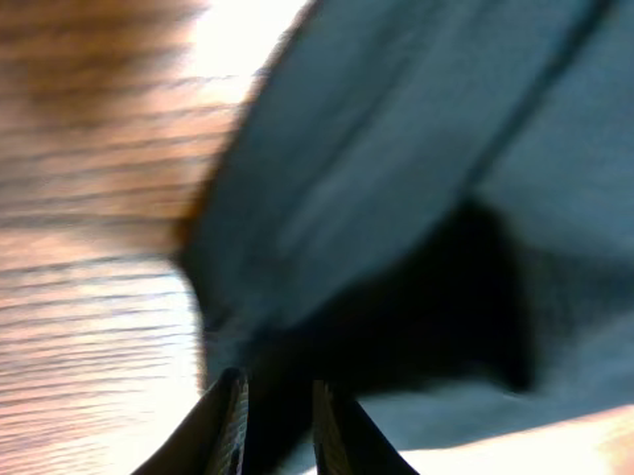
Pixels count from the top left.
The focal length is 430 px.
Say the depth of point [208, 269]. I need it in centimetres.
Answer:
10.4 centimetres.
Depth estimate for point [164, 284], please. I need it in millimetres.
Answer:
102 millimetres.
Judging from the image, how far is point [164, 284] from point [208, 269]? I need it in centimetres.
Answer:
1.1 centimetres.
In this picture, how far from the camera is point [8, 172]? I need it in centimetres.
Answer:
7.6 centimetres.
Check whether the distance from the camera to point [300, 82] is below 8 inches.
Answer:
Yes.
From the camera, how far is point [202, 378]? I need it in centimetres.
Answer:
12.6 centimetres.
